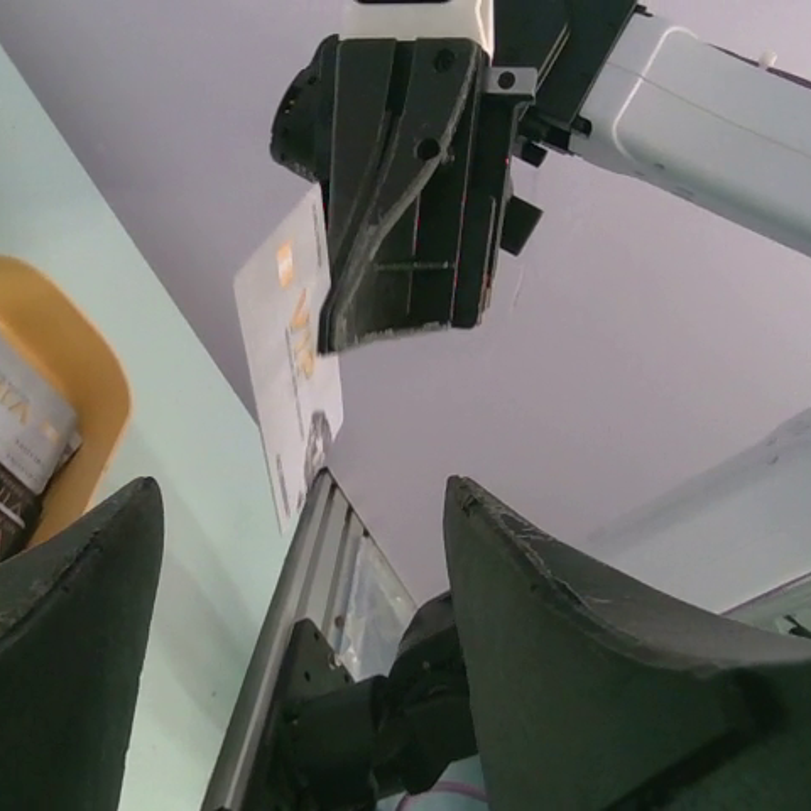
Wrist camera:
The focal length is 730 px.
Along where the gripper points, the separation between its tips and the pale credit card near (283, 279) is 60 mm.
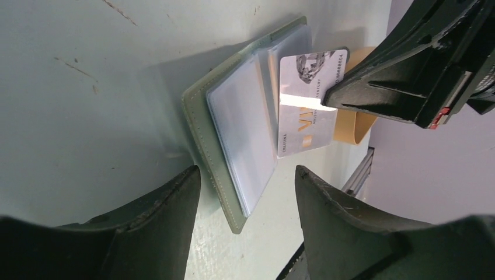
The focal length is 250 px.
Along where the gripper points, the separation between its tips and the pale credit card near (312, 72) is 75 mm.
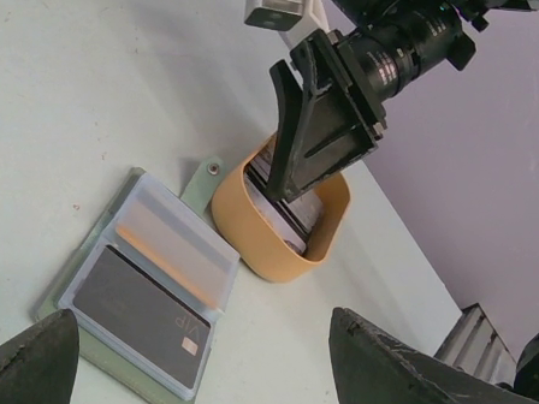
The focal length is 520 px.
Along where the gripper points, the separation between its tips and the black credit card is 88 mm.
